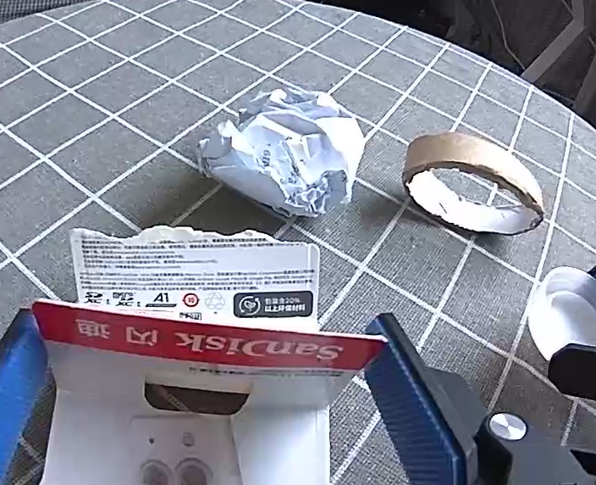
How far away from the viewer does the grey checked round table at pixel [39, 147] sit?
202 mm.
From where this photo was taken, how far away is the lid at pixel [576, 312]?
164 mm.
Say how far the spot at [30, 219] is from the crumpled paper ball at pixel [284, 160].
98 mm.
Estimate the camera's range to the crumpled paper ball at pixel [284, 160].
179 mm.
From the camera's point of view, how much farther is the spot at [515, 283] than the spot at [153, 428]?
72 mm.
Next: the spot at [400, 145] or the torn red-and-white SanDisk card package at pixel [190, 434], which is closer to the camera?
The torn red-and-white SanDisk card package at pixel [190, 434].
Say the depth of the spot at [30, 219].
177 mm.
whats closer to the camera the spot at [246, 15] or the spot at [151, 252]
The spot at [151, 252].
